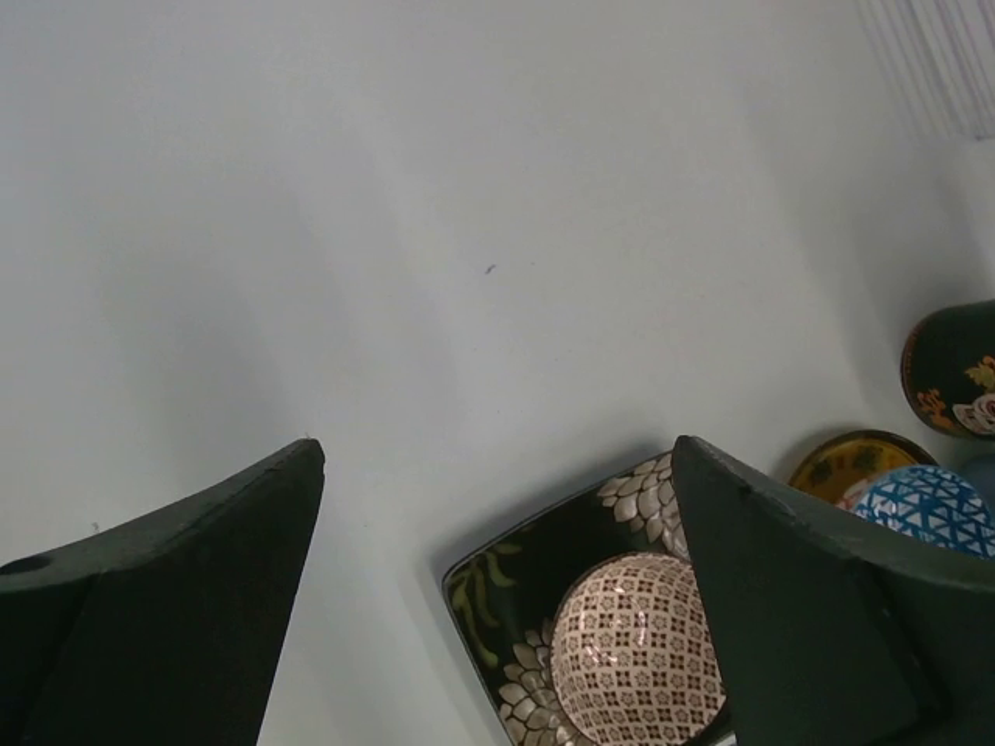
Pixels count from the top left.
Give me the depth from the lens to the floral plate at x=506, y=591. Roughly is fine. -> about 0.39 meters
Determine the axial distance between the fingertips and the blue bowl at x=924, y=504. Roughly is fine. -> about 0.09 meters
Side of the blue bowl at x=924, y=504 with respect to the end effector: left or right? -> right
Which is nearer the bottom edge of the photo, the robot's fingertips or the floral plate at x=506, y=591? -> the floral plate at x=506, y=591
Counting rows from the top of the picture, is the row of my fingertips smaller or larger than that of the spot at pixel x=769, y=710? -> smaller
